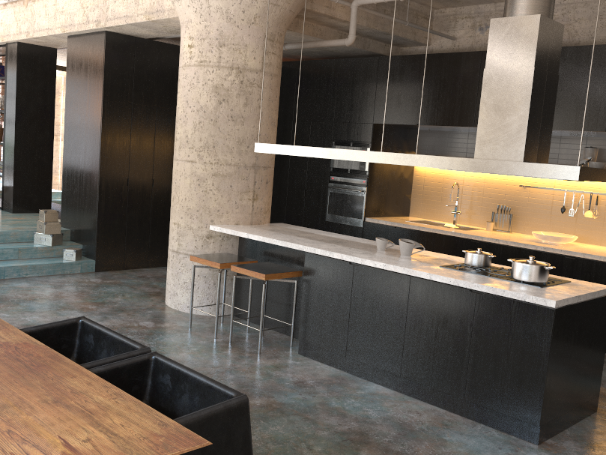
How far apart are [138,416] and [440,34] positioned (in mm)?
7334

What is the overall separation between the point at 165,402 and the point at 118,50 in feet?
20.6

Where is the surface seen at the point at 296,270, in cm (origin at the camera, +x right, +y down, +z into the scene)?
(-6, 38, 585)

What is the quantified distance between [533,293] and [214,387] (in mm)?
2432

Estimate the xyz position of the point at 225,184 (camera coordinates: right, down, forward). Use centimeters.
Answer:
(-77, -44, 665)

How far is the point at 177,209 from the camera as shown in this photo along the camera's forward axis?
6.86 m

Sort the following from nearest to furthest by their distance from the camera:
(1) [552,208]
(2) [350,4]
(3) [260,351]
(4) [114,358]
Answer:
(4) [114,358]
(3) [260,351]
(2) [350,4]
(1) [552,208]

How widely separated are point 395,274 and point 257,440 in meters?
1.68

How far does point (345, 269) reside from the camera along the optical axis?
5.35m

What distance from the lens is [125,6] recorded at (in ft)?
24.7

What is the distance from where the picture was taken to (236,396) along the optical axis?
8.90ft

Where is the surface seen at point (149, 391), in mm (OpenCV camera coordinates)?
(-728, 778, 3135)

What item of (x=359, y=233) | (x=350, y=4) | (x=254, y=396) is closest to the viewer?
(x=254, y=396)

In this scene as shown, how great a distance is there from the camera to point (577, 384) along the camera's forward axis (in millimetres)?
4627

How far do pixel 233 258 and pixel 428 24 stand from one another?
15.7ft

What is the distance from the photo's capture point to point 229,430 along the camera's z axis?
8.73ft

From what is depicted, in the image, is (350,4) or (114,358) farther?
(350,4)

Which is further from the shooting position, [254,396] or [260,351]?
[260,351]

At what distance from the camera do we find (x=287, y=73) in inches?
380

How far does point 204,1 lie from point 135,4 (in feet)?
4.56

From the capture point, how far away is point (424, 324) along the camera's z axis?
15.9 feet

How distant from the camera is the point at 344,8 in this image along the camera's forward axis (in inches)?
308

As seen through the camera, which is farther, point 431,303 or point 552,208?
point 552,208
